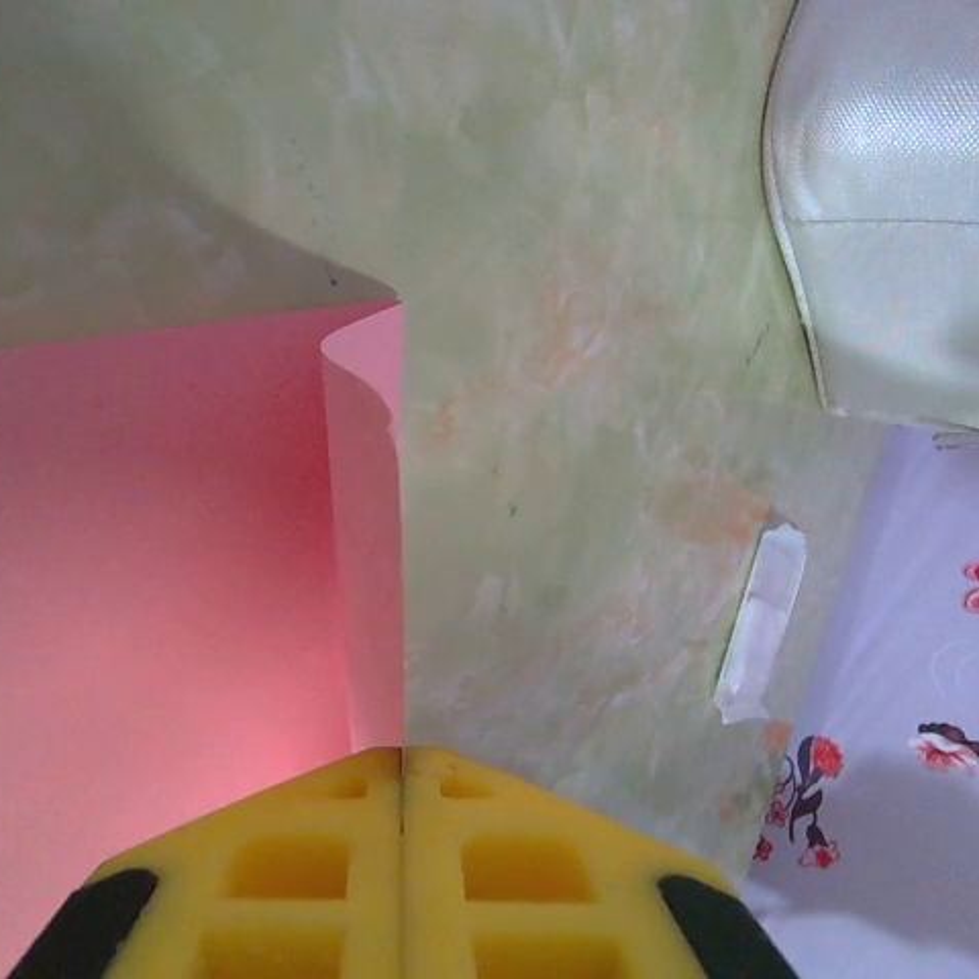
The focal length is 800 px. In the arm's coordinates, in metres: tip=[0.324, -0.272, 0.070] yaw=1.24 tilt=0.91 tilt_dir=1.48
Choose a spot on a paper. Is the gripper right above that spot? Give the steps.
Paper: at (109, 592)
Where the gripper would land: (144, 608)
Error right in the picture ~ -0.005 m
Error up in the picture ~ 0.005 m
Picture right, in the arm's axes = (cos(yaw), sin(yaw)) = (cos(1.24), sin(1.24)) = (0.325, 0.946)
Picture up, in the arm's axes = (-sin(yaw), cos(yaw)) = (-0.946, 0.325)
Move = error right * picture right + error up * picture up = -0.005 * (0.325, 0.946) + 0.005 * (-0.946, 0.325) = (-0.006, -0.003) m
New position = tip + move = (0.324, -0.272) + (-0.006, -0.003) = (0.318, -0.275) m
Length of the move = sqrt((-0.006)**2 + (-0.003)**2) = 0.007 m
Lined up (within 0.02 m)? 0.007 < 0.02, so yes
